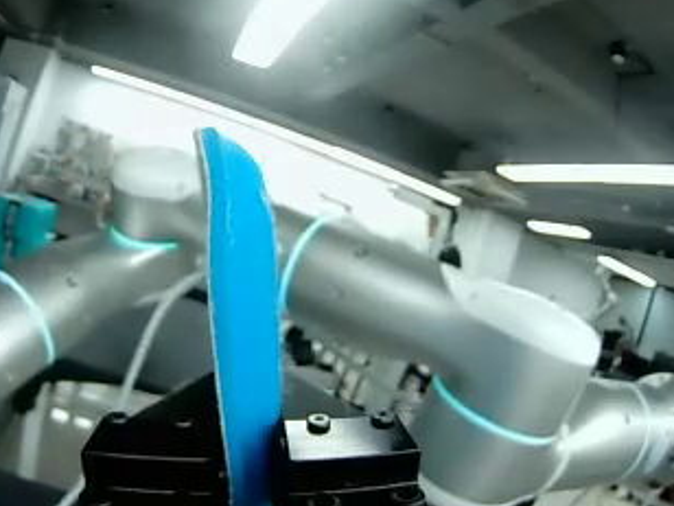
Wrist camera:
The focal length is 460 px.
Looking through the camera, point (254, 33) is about 288 cm away.
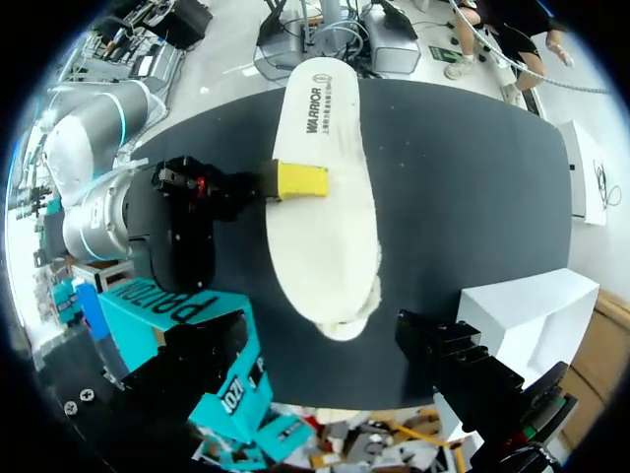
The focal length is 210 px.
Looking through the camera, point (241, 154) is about 31 cm away.
